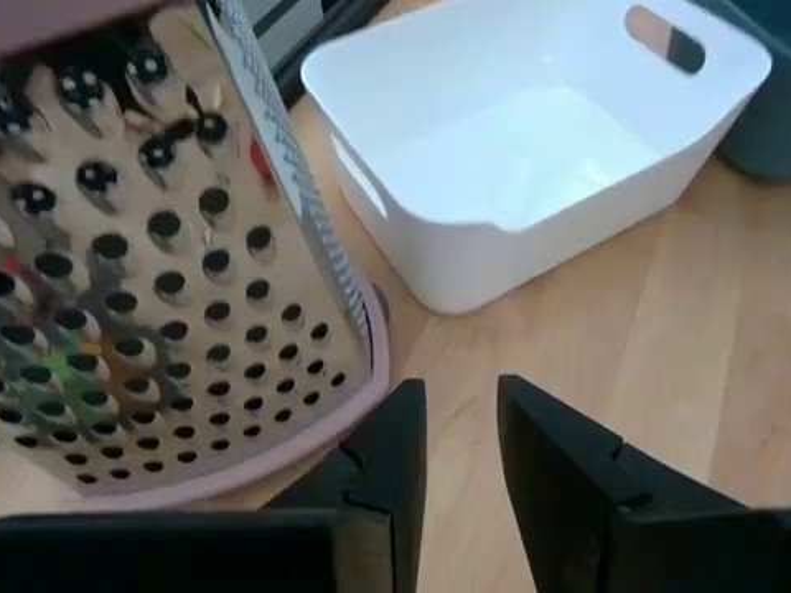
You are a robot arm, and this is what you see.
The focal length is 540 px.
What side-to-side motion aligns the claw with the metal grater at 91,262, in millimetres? left: 82 millimetres
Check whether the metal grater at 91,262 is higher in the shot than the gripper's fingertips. yes
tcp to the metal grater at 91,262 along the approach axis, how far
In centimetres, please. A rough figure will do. 2 centimetres
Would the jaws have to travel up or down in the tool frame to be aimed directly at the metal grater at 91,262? up
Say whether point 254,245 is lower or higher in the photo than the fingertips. higher
